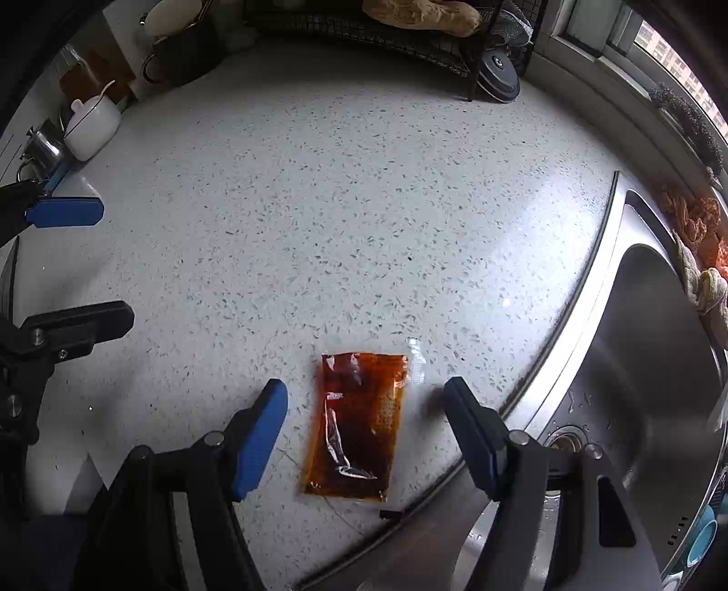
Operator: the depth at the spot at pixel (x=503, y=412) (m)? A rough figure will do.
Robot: The spot at pixel (x=503, y=412) is at a depth of 0.11 m.
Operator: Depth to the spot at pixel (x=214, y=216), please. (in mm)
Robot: The spot at pixel (x=214, y=216) lies at roughly 144 mm from the camera.
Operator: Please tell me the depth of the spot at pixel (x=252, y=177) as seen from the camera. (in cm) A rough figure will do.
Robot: Measured from the camera, the spot at pixel (x=252, y=177) is 15 cm away.
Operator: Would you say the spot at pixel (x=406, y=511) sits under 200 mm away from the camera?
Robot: Yep.
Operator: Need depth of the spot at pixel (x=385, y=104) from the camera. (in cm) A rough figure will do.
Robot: In this image, the depth of the spot at pixel (x=385, y=104) is roughly 17 cm.
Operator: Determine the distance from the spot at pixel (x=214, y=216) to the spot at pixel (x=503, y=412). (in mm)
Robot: The real-world distance between the spot at pixel (x=214, y=216) and the spot at pixel (x=503, y=412) is approximately 193 mm.
